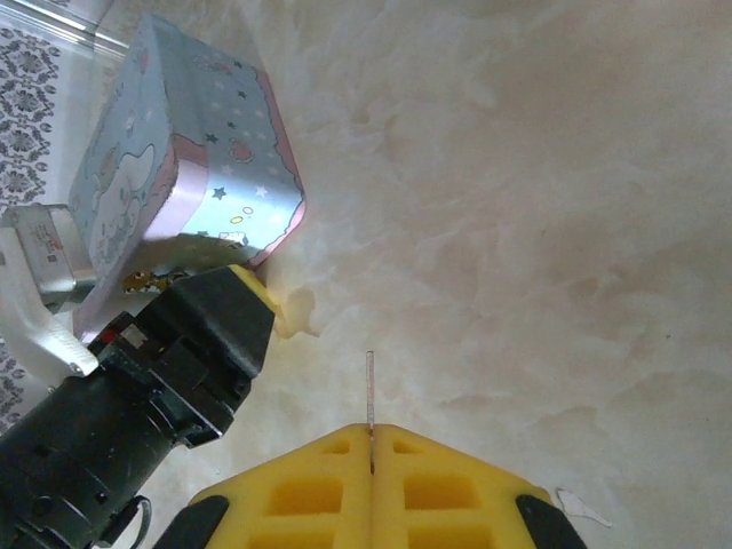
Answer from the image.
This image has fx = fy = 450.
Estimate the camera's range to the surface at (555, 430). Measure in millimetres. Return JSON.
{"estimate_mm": 145}
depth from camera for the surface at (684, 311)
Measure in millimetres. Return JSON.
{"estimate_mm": 123}
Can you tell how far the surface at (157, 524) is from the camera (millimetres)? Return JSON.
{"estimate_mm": 351}
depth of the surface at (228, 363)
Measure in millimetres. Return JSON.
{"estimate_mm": 218}
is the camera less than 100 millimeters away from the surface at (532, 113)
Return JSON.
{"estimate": false}
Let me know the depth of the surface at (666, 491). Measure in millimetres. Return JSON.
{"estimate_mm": 122}
